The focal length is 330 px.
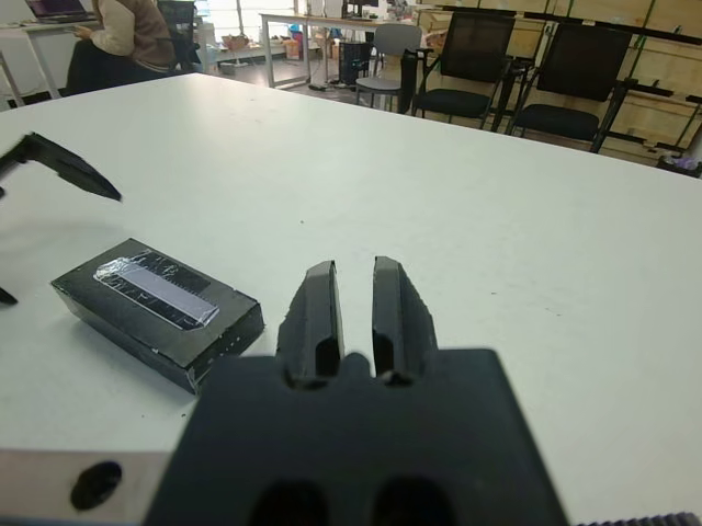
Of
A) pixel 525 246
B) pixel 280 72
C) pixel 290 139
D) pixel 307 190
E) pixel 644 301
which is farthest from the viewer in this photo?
pixel 280 72

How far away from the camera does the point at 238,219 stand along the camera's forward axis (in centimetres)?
30.8

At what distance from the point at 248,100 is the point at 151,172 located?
0.347 meters

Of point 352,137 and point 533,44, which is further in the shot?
point 533,44

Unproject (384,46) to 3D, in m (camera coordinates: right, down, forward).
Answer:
(0.167, -1.796, 2.480)

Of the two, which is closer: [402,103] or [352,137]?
[352,137]

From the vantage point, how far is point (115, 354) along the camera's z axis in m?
0.189

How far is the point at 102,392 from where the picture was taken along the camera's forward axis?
0.171m

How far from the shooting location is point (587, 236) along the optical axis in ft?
1.028

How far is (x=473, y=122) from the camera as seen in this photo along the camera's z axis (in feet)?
7.483

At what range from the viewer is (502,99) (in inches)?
85.20

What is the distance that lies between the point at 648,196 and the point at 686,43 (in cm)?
244.6

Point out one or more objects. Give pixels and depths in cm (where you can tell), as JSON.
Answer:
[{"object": "person", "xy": [122, 33]}, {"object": "box", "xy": [155, 312], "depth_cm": 18.6}]

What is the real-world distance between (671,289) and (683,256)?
0.067 m

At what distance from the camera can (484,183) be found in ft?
1.292

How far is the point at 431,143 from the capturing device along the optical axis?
19.50 inches

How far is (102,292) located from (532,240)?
0.336 metres

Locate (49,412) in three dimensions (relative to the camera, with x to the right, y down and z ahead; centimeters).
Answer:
(-15.9, 6.7, 16.1)
